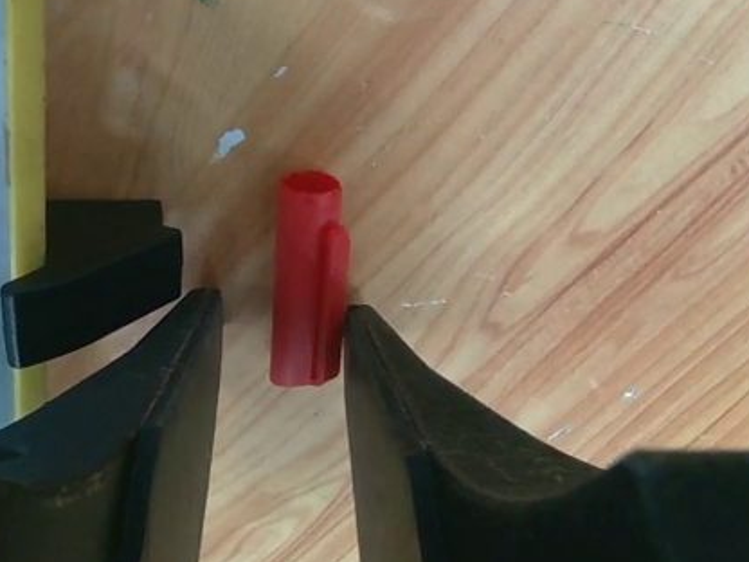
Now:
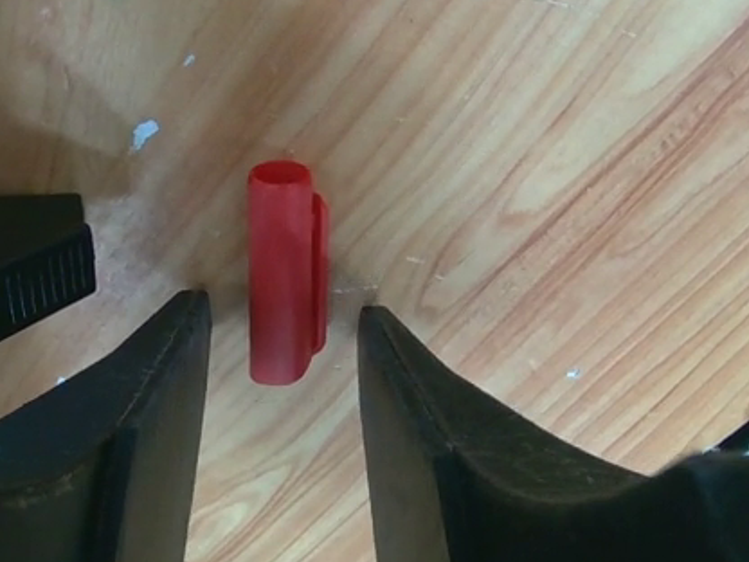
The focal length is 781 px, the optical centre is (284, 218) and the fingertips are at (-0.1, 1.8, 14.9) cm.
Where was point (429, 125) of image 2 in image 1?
[509, 143]
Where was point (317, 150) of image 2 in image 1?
[399, 164]
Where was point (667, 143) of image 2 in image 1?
[736, 168]
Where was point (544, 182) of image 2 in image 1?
[616, 203]
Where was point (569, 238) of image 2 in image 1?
[637, 259]
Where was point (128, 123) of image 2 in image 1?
[215, 131]
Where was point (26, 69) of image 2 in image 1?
[118, 74]
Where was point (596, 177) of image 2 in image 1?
[667, 199]
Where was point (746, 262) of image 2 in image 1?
out of view
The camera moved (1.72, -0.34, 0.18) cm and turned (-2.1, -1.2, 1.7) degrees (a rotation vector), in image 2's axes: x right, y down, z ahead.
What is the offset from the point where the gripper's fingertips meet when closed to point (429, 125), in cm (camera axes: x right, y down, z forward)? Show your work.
In image 1: (509, 143)
Lens distortion: small
Without the rotation = (509, 143) rotated by (2.1, 1.2, -1.7) degrees = (525, 106)
Shift in x = 525 − 429 = 96 px
Pixels from centre = 525 − 284 = 241 px
Depth = (focal length × move right − pixels from centre × move ahead) / shift = (781 × 1.72 − 241 × 0.18) / 96 = (1343.32 − 43.38) / 96 = 1299.94 / 96 = 13.5 cm
Right of the camera = (x − centre x) × depth / focal length = (429 − 284) × 13.5 / 781 = 2.5 cm
Down from the camera = (y − centre y) × depth / focal length = (125 − 218) × 13.5 / 781 = -1.6 cm
From the fingertips = (right, down, depth) − fingertips = (2.5, -1.6, 13.5) − (-0.1, 1.8, 14.9) = (2.6, -3.4, -1.4) cm
Between the fingers? no
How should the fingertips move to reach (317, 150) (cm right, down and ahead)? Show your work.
In image 1: (399, 164)
Lens distortion: small
Without the rotation = (399, 164) rotated by (2.1, 1.2, -1.7) degrees = (414, 131)
Shift in x = 414 − 317 = 97 px
Pixels from centre = 414 − 284 = 130 px
Depth = (focal length × move right − pixels from centre × move ahead) / shift = (781 × 1.72 − 130 × 0.18) / 97 = (1343.32 − 23.4) / 97 = 1319.92 / 97 = 13.6 cm
Right of the camera = (x − centre x) × depth / focal length = (317 − 284) × 13.6 / 781 = 0.6 cm
Down from the camera = (y − centre y) × depth / focal length = (150 − 218) × 13.6 / 781 = -1.2 cm
From the fingertips = (right, down, depth) − fingertips = (0.6, -1.2, 13.6) − (-0.1, 1.8, 14.9) = (0.7, -3.0, -1.3) cm
Between the fingers? no
